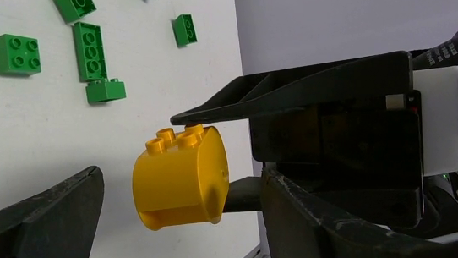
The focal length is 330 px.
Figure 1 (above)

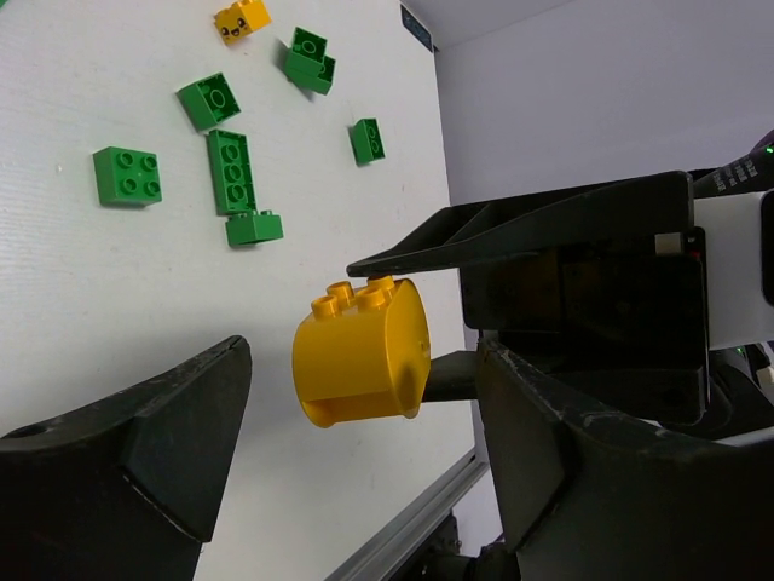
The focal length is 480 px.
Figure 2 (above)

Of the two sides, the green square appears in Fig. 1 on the left.
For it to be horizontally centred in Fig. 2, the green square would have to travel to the right.
